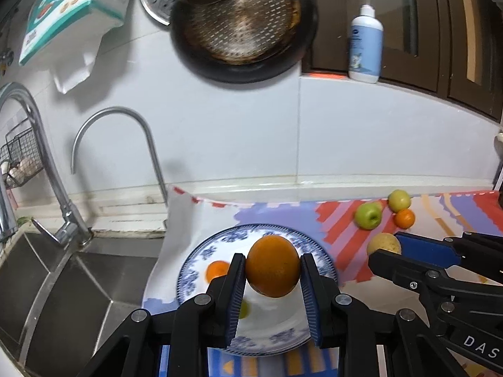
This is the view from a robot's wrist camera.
Planning a pinch grasp: is the larger orange at (x=272, y=261) narrower than the 0.044 m finger gap?
(A) No (B) Yes
Answer: B
Which is closest to the camera between the blue-and-white patterned plate and the green apple at (x=369, y=212)?
(A) the green apple (B) the blue-and-white patterned plate
Answer: B
Where along the depth axis is the larger orange at (x=272, y=261), counting from the camera?
(A) 0.04 m (B) 0.11 m (C) 0.06 m (D) 0.19 m
Answer: B
Please estimate how far the blue-and-white patterned plate at (x=275, y=324) lies from the green apple at (x=369, y=212).
(A) 0.24 m (B) 0.37 m (C) 0.56 m
Answer: A
